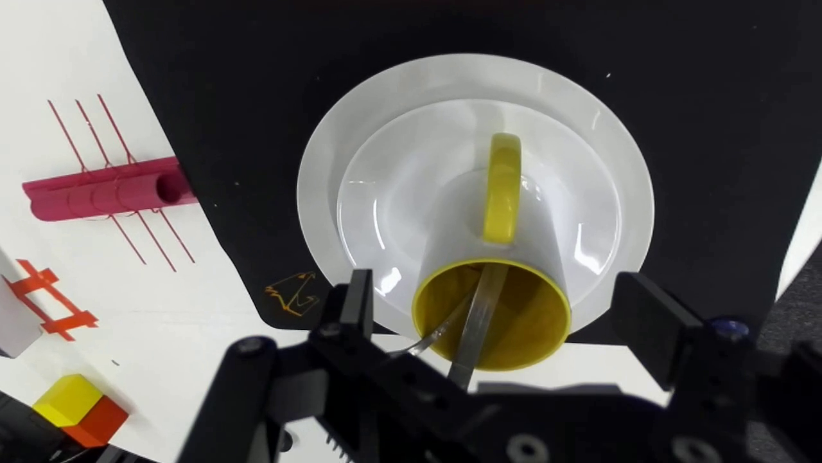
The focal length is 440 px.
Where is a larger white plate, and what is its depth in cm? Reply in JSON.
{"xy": [444, 78], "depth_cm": 24.9}
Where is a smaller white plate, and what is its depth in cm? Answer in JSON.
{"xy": [426, 146], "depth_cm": 28.1}
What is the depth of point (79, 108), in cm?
35.5
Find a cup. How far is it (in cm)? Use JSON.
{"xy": [489, 226], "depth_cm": 20.9}
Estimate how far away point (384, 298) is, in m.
0.363
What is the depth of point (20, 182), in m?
0.422
